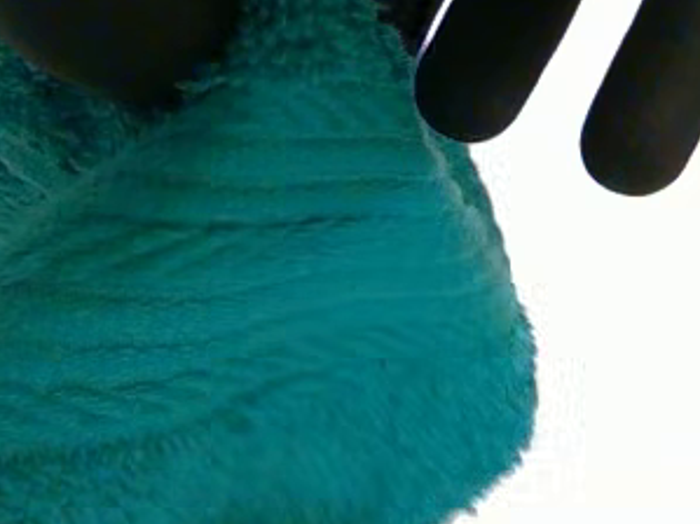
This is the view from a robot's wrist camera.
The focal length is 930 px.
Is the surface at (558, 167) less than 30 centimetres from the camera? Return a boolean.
false
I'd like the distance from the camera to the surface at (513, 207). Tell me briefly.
Depth: 39.0 centimetres.
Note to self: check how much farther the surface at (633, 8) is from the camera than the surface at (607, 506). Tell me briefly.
Just about 12.0 centimetres.
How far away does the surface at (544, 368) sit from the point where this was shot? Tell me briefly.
Around 37.5 centimetres.
